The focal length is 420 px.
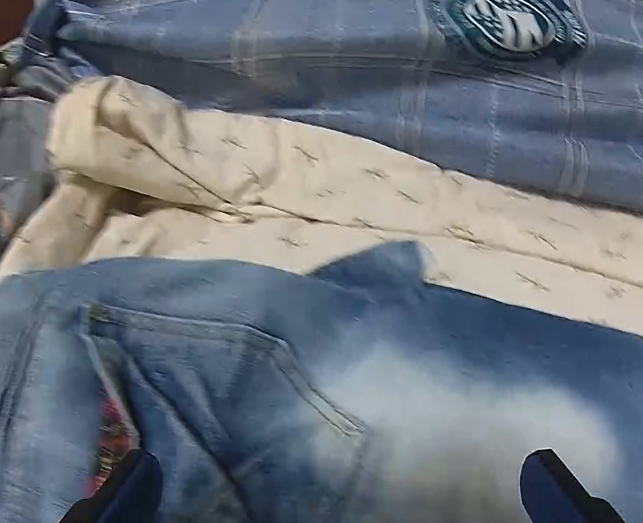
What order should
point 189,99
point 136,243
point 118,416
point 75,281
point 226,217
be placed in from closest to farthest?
1. point 118,416
2. point 75,281
3. point 136,243
4. point 226,217
5. point 189,99

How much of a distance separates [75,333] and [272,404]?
0.094 meters

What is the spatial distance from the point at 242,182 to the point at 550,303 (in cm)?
25.6

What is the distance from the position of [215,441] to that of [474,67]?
0.373 meters

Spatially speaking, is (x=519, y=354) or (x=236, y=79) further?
(x=236, y=79)

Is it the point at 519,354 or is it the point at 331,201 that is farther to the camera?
the point at 331,201

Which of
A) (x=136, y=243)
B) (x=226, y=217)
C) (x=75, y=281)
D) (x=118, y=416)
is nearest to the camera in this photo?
(x=118, y=416)

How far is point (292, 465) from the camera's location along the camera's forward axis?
146 mm

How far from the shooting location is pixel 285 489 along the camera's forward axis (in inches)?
5.40

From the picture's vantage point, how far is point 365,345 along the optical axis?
19.7 cm

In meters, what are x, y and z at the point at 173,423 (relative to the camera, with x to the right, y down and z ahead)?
(-0.055, 0.057, 0.139)

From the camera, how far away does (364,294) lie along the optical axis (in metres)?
0.224

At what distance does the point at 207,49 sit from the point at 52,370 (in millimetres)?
304

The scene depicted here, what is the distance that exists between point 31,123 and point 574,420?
501mm

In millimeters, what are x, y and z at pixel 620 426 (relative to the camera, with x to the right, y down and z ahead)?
(153, 78, 162)

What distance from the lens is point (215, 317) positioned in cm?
18.5

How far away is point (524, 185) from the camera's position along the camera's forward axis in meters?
0.363

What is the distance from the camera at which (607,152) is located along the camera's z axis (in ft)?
1.093

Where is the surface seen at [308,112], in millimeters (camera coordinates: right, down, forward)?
(-13, -142, 383)

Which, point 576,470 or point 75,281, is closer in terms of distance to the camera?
point 576,470

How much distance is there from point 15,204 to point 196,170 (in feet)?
0.495

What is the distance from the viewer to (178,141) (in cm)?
33.2

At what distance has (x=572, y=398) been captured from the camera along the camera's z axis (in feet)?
0.584
